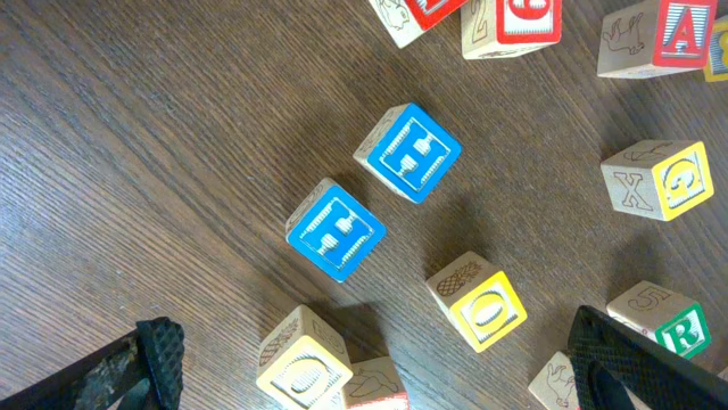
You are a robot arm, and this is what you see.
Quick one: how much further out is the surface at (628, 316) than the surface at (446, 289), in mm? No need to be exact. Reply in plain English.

The surface at (628, 316) is more remote from the camera than the surface at (446, 289) by 31 mm.

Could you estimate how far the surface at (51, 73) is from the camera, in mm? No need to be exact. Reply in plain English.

From the viewpoint of this photo, the surface at (51, 73) is 145 mm away.

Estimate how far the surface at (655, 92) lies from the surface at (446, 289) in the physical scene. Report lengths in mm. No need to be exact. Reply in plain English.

distance from the surface at (446, 289) to the surface at (655, 92) is roughly 161 mm

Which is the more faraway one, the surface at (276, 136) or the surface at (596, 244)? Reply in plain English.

Out of the surface at (276, 136) and the surface at (596, 244), the one further from the camera is the surface at (596, 244).

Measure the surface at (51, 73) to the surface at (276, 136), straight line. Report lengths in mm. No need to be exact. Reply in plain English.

Taking depth into account, the surface at (51, 73) and the surface at (276, 136) are 90 mm apart.

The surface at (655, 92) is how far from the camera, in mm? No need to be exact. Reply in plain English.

Seen from the camera, the surface at (655, 92) lies at a depth of 201 mm.

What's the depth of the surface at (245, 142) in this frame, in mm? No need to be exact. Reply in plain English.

The camera depth at the surface at (245, 142) is 164 mm.

